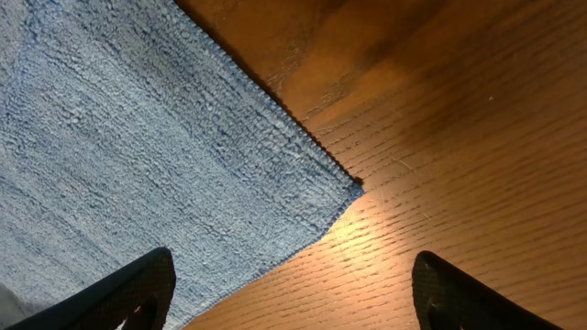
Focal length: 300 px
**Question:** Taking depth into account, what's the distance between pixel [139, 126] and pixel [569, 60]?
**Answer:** approx 17.1 cm

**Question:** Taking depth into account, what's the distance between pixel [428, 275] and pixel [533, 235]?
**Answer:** approx 7.9 cm

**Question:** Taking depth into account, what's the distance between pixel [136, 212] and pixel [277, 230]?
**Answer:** approx 8.0 cm

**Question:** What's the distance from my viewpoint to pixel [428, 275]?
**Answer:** About 8.4 cm from the camera.

